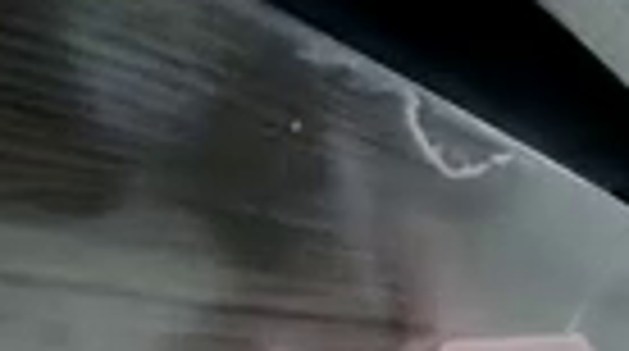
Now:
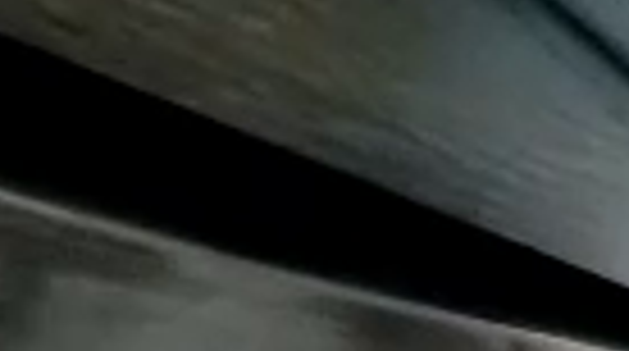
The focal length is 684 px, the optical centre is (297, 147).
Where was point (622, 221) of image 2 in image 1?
out of view
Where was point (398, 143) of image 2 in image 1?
out of view
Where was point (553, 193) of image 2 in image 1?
out of view
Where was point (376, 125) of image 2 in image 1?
out of view
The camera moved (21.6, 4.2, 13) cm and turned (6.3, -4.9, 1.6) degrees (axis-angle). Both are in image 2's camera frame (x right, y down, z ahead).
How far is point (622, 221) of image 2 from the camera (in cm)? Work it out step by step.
Same point in image 1: out of view, so can't triangulate
Depth ≈ 18.9 cm
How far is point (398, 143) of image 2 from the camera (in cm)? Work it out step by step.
Same point in image 1: out of view, so can't triangulate
Depth ≈ 13.8 cm
